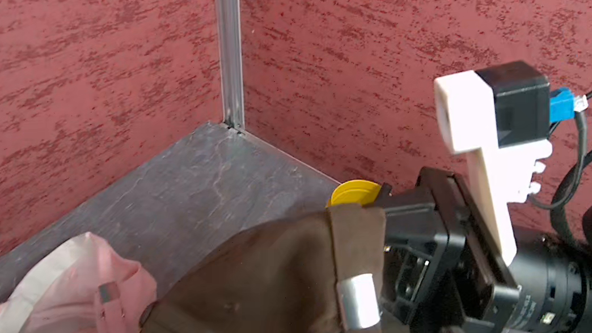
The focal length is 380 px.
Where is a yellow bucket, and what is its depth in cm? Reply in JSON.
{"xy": [350, 189], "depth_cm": 57.5}
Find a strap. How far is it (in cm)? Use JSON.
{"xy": [357, 223], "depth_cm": 19.8}
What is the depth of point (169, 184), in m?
0.693
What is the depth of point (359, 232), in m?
0.196
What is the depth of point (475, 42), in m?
0.536
